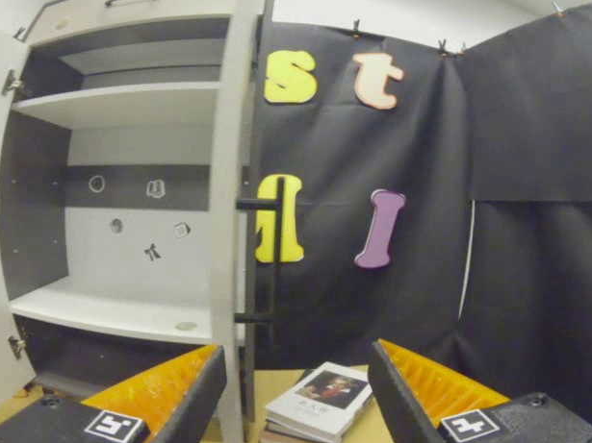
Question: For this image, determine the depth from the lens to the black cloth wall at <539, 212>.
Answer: The distance between the camera and the black cloth wall at <539, 212> comes out to 75.8 centimeters.

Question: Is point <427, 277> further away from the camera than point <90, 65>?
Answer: Yes

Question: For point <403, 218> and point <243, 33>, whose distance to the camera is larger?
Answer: Of point <403, 218> and point <243, 33>, the more remote from the camera is point <403, 218>.

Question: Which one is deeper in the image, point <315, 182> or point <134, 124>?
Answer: Of the pair point <134, 124> and point <315, 182>, the one farther out is point <315, 182>.

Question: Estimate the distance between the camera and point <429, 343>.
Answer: From the look of it, point <429, 343> is 106.8 centimeters from the camera.

